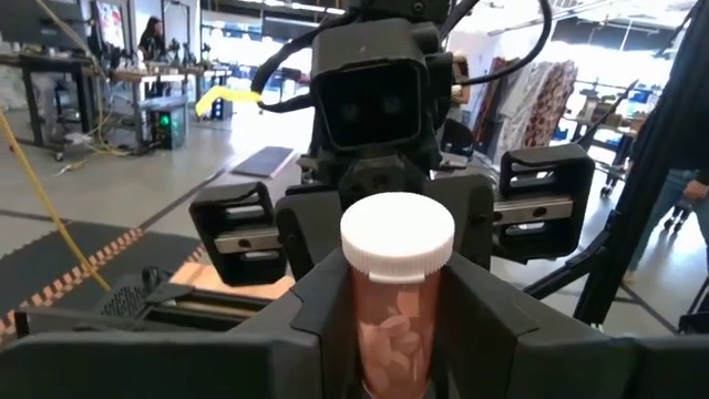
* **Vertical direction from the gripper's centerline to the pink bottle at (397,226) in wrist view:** up
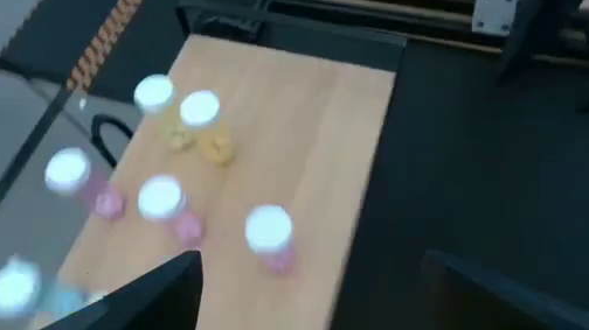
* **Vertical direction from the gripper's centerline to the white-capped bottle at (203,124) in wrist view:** up
